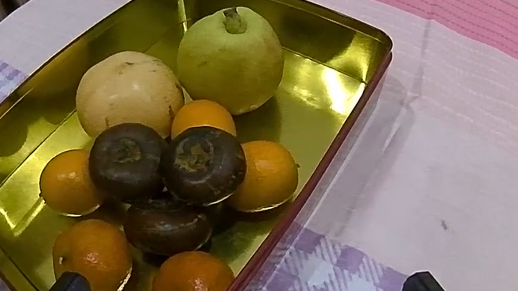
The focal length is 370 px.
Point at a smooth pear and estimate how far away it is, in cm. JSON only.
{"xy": [231, 62], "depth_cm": 18.9}
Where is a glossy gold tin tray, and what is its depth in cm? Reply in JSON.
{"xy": [345, 50], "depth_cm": 23.2}
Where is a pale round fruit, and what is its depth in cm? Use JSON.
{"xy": [129, 92], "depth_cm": 18.7}
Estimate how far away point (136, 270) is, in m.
0.178
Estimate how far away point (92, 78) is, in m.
0.193
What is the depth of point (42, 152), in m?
0.221
